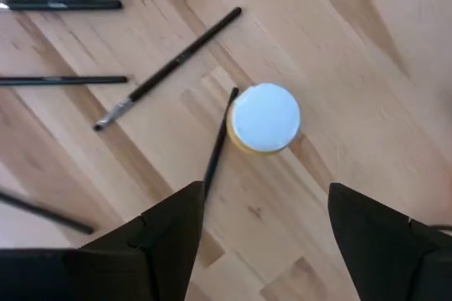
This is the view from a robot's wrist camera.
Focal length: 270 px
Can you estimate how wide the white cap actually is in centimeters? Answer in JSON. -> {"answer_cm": 2.7}
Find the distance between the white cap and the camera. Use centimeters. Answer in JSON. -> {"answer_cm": 10.6}
